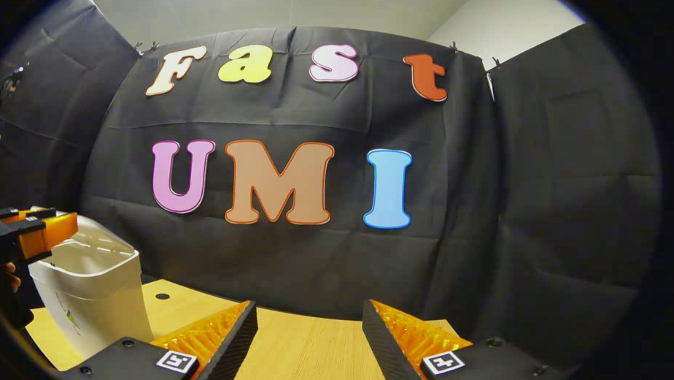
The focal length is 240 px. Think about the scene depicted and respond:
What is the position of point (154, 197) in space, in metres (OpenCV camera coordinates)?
(-0.672, 0.010, 0.704)

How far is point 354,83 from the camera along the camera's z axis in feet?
2.653

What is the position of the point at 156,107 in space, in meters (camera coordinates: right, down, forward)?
(-0.748, -0.440, 0.760)

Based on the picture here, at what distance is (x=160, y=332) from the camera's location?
343 millimetres

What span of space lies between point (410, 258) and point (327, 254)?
254 mm

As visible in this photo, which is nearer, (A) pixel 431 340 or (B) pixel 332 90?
(A) pixel 431 340

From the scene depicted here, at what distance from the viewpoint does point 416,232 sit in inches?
27.56

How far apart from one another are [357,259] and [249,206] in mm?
377

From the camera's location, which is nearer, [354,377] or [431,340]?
[431,340]

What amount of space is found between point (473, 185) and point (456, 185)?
0.073 meters

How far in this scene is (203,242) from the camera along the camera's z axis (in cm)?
68.5

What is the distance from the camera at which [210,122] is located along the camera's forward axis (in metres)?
0.765

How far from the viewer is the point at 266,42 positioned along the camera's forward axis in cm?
87.0

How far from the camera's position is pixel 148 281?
0.659 m

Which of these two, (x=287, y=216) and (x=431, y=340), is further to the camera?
(x=287, y=216)

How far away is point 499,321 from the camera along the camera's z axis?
582 millimetres

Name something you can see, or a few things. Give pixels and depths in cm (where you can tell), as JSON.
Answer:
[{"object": "bin", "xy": [92, 296]}, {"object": "wooden table", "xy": [314, 369], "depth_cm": 34.5}]

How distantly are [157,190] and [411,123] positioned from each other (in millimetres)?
956
